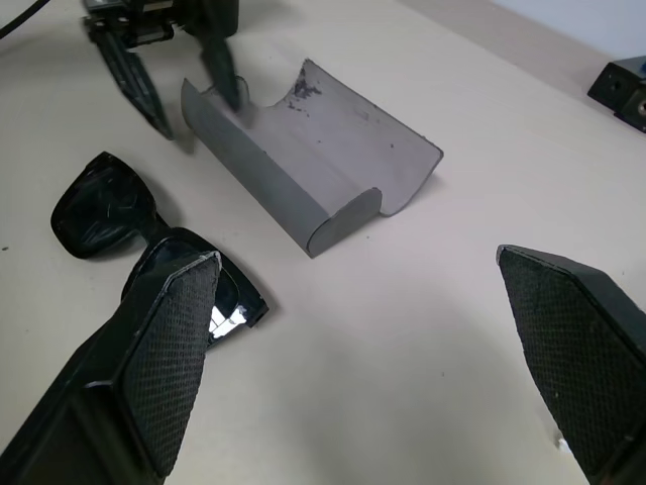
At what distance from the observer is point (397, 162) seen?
11.45 inches

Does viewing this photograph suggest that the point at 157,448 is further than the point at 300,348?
No

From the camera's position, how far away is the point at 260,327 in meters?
0.203

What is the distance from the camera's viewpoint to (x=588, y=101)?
1.487ft

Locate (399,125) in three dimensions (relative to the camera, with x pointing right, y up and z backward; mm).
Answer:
(57, 83, -285)

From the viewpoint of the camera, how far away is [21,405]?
0.539 ft

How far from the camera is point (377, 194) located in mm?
245

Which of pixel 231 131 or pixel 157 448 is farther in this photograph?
pixel 231 131

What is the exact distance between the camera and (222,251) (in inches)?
9.15

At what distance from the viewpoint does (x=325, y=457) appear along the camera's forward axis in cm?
16.5

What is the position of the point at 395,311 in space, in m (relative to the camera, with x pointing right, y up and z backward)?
(0.042, -0.038, -0.219)

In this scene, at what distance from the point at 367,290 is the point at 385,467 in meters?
0.091

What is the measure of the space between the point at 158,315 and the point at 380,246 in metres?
0.196

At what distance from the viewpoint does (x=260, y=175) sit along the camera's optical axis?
0.251 m

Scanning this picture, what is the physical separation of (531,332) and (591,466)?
0.027 metres

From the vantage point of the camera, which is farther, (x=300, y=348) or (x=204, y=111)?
(x=204, y=111)

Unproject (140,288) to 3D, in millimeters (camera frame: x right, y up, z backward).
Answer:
(-32, -9, -73)

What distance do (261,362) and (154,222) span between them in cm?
9.4

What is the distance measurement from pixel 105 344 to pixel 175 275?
19 millimetres

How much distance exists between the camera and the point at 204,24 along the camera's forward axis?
27.0 cm

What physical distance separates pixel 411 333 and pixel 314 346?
52mm

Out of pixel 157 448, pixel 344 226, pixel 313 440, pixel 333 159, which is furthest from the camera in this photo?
pixel 333 159

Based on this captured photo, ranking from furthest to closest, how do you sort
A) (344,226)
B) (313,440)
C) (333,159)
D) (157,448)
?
(333,159), (344,226), (313,440), (157,448)
